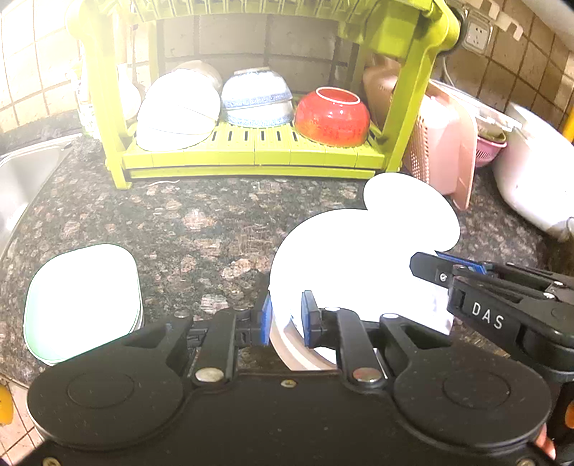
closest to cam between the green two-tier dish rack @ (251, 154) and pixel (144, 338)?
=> pixel (144, 338)
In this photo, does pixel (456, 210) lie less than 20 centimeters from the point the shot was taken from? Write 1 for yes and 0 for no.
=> 0
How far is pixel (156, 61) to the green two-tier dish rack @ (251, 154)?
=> 30.4 centimeters
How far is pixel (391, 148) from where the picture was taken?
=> 35.5 centimeters
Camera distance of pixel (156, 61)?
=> 38.6 centimeters
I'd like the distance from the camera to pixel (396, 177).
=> 32.6 centimeters
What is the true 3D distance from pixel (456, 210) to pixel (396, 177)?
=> 16.9 centimeters
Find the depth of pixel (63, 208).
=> 30.7 centimeters
